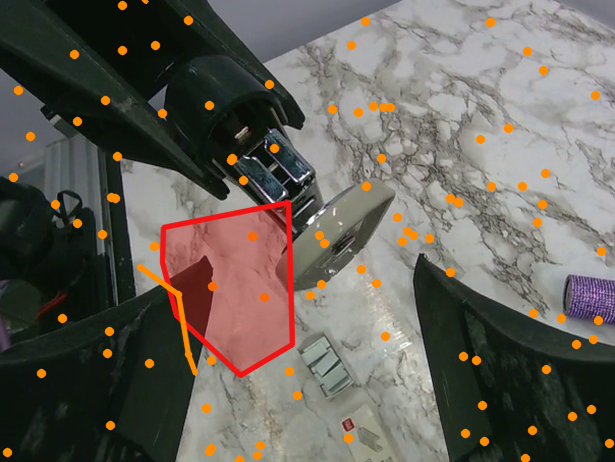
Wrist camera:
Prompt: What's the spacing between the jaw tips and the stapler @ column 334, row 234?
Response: 2 inches

